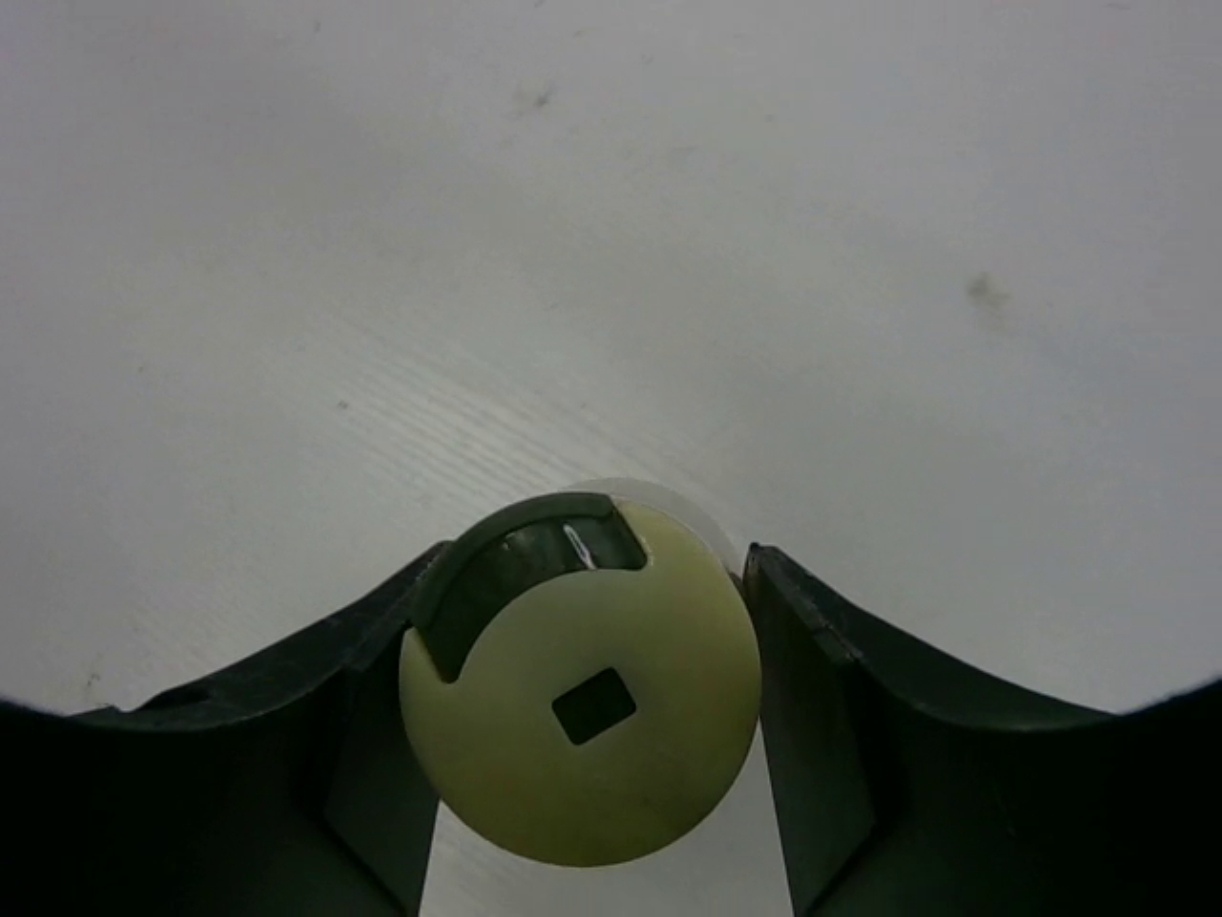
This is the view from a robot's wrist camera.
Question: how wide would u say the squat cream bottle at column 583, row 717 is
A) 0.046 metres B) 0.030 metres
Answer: A

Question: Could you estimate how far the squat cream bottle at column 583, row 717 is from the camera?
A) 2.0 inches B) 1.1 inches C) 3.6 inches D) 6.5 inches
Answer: C

